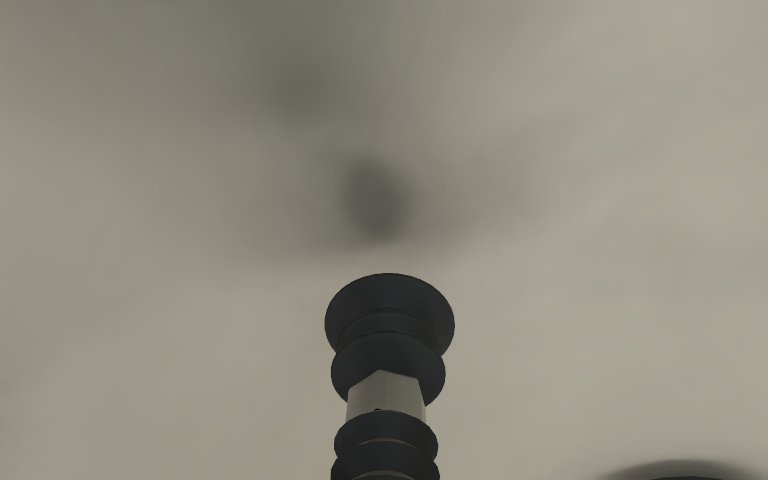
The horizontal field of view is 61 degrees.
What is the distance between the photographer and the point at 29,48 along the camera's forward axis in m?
0.125

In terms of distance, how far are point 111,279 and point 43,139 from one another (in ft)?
0.119

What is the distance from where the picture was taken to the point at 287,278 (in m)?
0.152

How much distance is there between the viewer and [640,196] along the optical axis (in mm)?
138

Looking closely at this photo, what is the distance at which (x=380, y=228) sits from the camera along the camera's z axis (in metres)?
0.144

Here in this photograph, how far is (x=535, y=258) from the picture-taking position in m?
0.147

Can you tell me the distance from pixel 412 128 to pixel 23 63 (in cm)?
7.7

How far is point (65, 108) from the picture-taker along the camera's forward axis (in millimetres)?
131

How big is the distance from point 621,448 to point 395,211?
9.8 centimetres

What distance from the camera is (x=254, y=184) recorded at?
139 millimetres

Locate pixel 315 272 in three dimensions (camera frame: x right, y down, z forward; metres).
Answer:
(-0.016, 0.008, 0.151)

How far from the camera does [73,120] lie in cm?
13.3

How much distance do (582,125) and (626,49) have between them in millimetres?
16

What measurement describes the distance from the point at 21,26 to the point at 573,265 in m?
0.124

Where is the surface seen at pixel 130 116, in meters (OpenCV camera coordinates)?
(-0.052, -0.025, 0.132)

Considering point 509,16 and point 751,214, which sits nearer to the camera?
point 509,16

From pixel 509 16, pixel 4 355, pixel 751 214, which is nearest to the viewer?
pixel 509 16

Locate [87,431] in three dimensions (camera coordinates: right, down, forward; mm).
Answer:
(-84, 54, 183)

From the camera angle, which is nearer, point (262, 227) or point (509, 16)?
point (509, 16)

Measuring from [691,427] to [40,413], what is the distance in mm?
179

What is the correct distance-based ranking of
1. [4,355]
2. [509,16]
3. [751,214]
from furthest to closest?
[4,355]
[751,214]
[509,16]

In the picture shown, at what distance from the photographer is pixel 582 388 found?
16.8 centimetres

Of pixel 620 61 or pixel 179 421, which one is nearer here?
pixel 620 61
